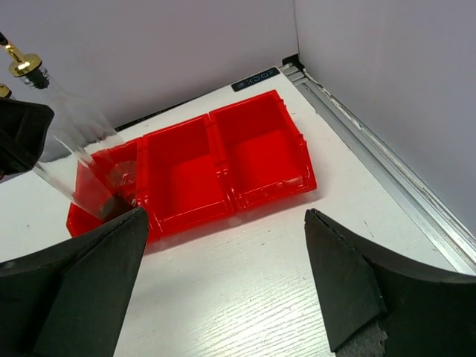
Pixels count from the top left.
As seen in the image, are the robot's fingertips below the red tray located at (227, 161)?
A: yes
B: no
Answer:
A
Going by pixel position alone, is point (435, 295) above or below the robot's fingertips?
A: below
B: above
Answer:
A
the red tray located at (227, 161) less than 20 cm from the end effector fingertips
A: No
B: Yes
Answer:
A
